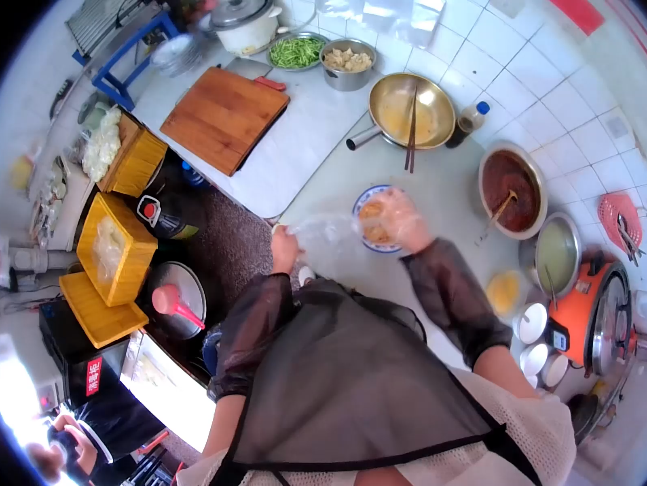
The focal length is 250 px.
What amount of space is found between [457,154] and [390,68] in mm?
337

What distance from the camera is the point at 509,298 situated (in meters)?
0.603

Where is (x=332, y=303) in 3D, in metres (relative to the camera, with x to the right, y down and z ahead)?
(0.015, 0.109, 0.444)

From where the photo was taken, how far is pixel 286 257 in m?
0.502

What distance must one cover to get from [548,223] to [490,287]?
0.902 ft

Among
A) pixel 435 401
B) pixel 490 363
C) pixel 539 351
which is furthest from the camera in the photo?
pixel 539 351

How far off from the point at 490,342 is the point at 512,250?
444mm

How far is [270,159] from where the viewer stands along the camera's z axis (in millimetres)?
655

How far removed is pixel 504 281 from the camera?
1.984 ft

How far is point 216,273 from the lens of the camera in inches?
55.95

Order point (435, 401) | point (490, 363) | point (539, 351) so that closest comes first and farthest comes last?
point (435, 401), point (490, 363), point (539, 351)

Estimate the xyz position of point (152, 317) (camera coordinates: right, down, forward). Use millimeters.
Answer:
(-999, 414, 1137)

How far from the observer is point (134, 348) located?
0.867 m

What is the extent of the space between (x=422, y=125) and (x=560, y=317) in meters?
0.744

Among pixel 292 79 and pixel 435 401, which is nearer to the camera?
pixel 435 401

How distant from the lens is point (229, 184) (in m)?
0.654

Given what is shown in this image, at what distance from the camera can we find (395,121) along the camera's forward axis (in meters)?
0.616

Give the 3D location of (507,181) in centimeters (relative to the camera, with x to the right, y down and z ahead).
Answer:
(50.5, -17.6, 53.7)

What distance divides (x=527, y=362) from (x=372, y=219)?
2.354 ft

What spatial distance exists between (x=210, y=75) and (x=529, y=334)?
1360 millimetres

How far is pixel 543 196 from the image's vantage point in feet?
1.616
